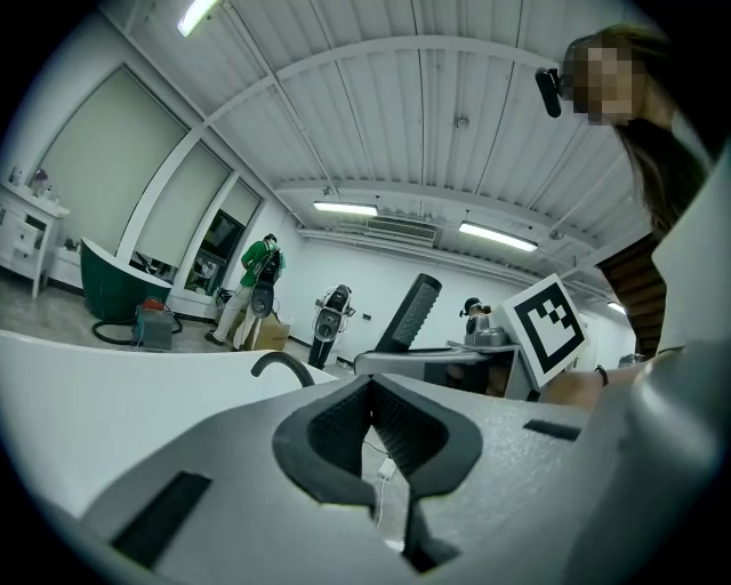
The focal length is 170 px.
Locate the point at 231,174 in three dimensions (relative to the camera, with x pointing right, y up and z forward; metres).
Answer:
(-2.410, 2.076, 2.259)

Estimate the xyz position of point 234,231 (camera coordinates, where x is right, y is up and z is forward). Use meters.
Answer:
(-2.586, 1.163, 2.814)

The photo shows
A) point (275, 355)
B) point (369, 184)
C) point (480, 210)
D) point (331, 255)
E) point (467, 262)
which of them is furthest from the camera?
point (331, 255)

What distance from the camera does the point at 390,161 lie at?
1.996 m

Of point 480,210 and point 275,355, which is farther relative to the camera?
point 480,210

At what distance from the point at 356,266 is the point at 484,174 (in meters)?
3.028

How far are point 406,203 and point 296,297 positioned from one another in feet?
10.686

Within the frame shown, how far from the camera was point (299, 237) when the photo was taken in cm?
436.1

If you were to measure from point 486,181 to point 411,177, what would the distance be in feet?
3.270

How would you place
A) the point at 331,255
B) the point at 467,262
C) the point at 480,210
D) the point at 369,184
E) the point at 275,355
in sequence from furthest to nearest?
1. the point at 331,255
2. the point at 467,262
3. the point at 369,184
4. the point at 480,210
5. the point at 275,355

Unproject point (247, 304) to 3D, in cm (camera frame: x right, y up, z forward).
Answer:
(-166.0, -19.4, 212.6)

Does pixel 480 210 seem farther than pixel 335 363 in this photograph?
No

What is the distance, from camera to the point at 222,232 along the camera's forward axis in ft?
8.463

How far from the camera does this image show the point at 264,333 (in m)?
2.386

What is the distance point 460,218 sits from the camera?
2550 millimetres

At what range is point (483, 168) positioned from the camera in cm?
157.3

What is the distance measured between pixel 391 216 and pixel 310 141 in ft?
5.768

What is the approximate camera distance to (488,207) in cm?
188.1

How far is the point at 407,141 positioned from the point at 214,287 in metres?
3.960

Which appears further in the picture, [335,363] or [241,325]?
[335,363]

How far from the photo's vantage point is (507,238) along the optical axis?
200.7 centimetres

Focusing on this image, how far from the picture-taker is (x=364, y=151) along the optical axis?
6.226 feet

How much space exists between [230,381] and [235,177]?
335.4 cm
